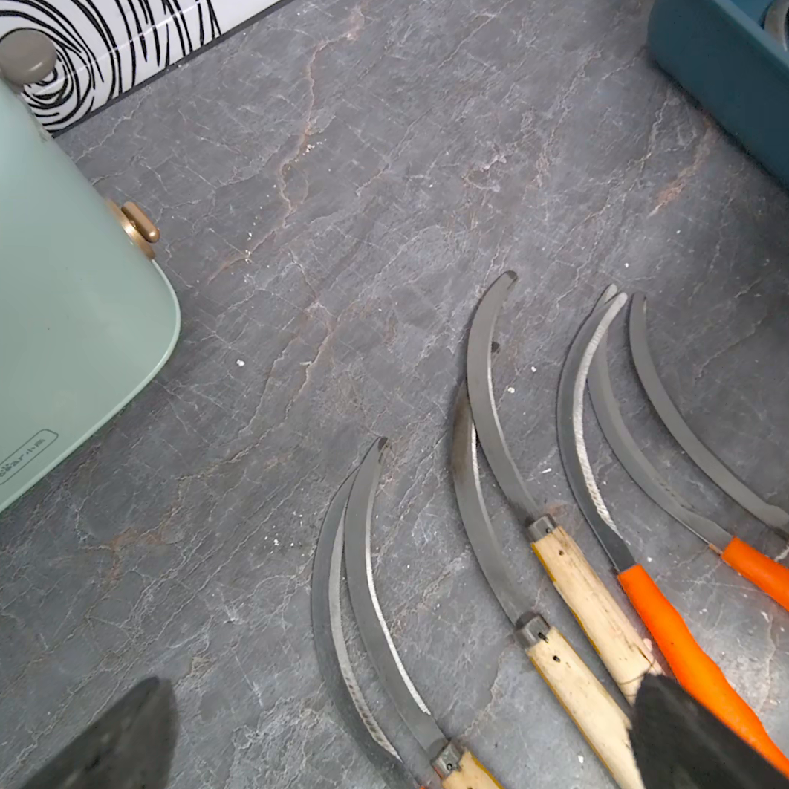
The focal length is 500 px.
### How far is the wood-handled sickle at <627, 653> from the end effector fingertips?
20.7 cm

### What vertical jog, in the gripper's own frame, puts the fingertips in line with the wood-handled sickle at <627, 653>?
down: 13.1 cm

